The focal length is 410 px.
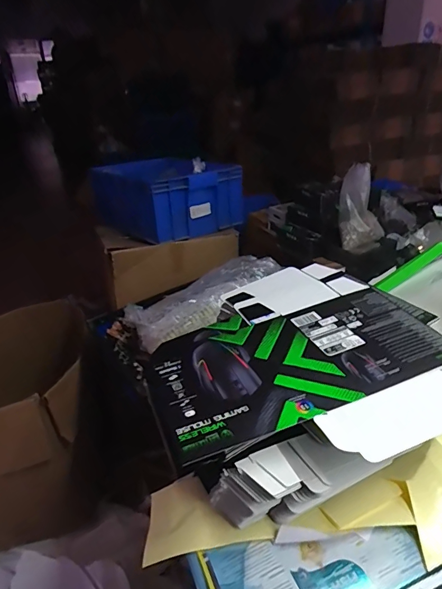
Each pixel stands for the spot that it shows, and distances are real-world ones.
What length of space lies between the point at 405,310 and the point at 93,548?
1095 mm

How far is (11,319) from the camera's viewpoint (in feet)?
4.787

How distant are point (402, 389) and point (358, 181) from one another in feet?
2.501

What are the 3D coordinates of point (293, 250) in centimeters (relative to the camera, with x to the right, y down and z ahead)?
(20.9, -12.8, 117.2)

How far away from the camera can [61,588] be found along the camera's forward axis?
91.9cm

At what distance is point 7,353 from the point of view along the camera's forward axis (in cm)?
137.2

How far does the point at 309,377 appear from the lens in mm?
475

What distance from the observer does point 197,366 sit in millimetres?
503

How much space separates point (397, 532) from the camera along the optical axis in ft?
1.425

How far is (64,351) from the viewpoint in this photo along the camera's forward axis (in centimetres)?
137.2

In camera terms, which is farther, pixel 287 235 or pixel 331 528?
pixel 287 235

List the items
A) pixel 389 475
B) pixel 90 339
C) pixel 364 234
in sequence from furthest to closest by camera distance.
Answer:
pixel 90 339
pixel 364 234
pixel 389 475

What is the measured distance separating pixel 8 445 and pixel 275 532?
2.842 feet

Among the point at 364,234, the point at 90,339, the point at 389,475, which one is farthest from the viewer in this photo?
the point at 90,339

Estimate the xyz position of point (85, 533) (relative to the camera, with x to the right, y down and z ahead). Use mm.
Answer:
(-400, 705, 1197)

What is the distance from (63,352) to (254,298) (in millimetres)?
960

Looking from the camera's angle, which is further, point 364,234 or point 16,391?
point 16,391

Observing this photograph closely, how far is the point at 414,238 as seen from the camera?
103.5 centimetres

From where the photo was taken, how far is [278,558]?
1.381 ft

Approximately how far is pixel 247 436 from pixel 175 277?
1.015 meters

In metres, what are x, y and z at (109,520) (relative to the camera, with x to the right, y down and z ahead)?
(-0.334, 0.677, 1.218)

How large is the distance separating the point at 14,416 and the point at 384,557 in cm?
91.3

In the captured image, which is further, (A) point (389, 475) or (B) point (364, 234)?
(B) point (364, 234)
